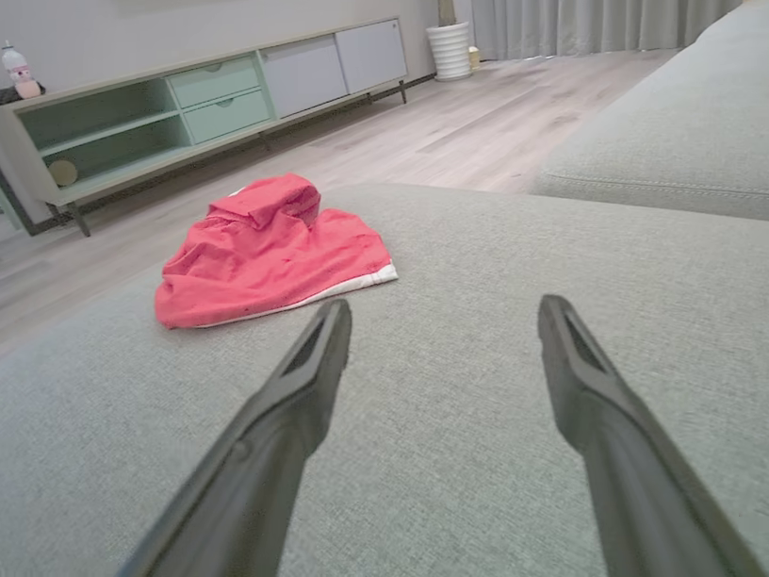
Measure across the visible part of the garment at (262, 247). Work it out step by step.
Actual span ≈ 17.1 cm
Opposite edges: (163, 275), (360, 220)
Apparent span = sqrt((360 - 163)^2 + (275 - 220)^2) = 205 px
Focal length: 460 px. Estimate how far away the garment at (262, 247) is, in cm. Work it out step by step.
Distance from the camera = focal length * actual span / apparent span = 460 * 17.1 / 205 = 38.4 cm
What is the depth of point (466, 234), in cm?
39.5
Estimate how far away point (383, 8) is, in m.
3.114
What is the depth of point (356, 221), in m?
0.432
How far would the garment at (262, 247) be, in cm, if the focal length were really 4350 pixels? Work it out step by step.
Distance from the camera = focal length * actual span / apparent span = 4350 * 17.1 / 205 = 362.9 cm
